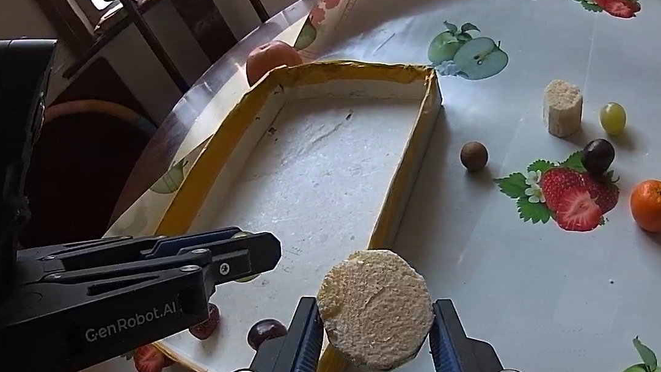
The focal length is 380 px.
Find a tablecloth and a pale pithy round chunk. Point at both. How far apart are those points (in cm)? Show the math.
Tablecloth: pixel (547, 299), depth ≈ 20.9 cm
Pale pithy round chunk: pixel (373, 317), depth ≈ 10.9 cm
Offset across the image ≈ 10.9 cm
Depth offset = 20.9 - 10.9 = 10.0 cm
Total distance = √(offset across the image² + depth offset²) = √(10.9² + 10.0²) = 14.8 cm
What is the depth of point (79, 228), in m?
1.144
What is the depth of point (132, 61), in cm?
99.1
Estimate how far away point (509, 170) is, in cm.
27.3
